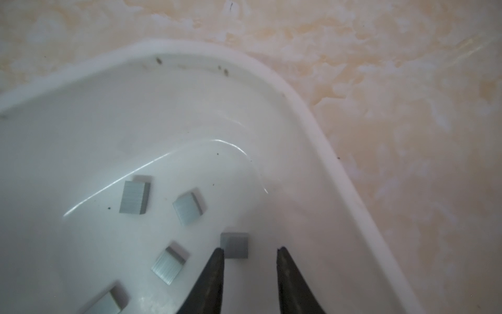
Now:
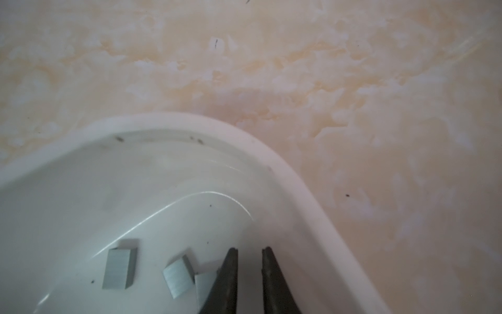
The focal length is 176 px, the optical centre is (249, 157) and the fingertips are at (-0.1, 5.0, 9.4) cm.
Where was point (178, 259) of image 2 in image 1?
[187, 194]
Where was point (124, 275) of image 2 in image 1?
[139, 203]
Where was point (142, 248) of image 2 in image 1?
[154, 184]
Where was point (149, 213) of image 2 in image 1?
[160, 154]
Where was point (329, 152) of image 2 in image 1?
[326, 119]
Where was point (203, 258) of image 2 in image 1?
[209, 198]
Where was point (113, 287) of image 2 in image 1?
[129, 212]
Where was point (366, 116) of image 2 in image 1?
[363, 91]
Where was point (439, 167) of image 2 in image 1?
[419, 143]
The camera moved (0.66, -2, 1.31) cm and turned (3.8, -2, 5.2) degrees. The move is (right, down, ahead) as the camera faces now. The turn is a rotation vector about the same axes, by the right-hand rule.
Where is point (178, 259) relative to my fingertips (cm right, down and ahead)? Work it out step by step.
Same point in image 1: (187, 194)
Lens distortion: small
Without the rotation = (187, 194) rotated by (-3.8, 2, -5.2) degrees = (197, 211)
Disparity in y = 211 − 259 = -48 px
Pixels from centre = 211 − 157 = 54 px
Depth = (focal length × move down − pixels from centre × move ahead) ÷ disparity = (176 × (-2) − 54 × 1.31) ÷ (-48) = (-352 − 70.74) ÷ (-48) = -422.74 ÷ (-48) = 8.8 cm
Right of the camera ≈ -3.6 cm
Down from the camera ≈ 4.8 cm
Offset = (right, down, depth) − fingertips = (-3.6, 4.8, 8.8) − (-0.1, 5.0, 9.4) = (-3.5, -0.2, -0.6) cm
Between the fingers? maybe
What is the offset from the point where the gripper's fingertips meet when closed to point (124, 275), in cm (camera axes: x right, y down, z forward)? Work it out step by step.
Same point in image 1: (139, 203)
Lens distortion: small
Without the rotation = (139, 203) rotated by (-3.8, 2, -5.2) degrees = (150, 224)
Disparity in y = 224 − 275 = -51 px
Pixels from centre = 224 − 157 = 67 px
Depth = (focal length × move down − pixels from centre × move ahead) ÷ disparity = (176 × (-2) − 67 × 1.31) ÷ (-51) = (-352 − 87.77) ÷ (-51) = -439.77 ÷ (-51) = 8.6 cm
Right of the camera ≈ -6.1 cm
Down from the camera ≈ 5.4 cm
Offset = (right, down, depth) − fingertips = (-6.1, 5.4, 8.6) − (-0.1, 5.0, 9.4) = (-6.0, 0.4, -0.8) cm
Between the fingers? no
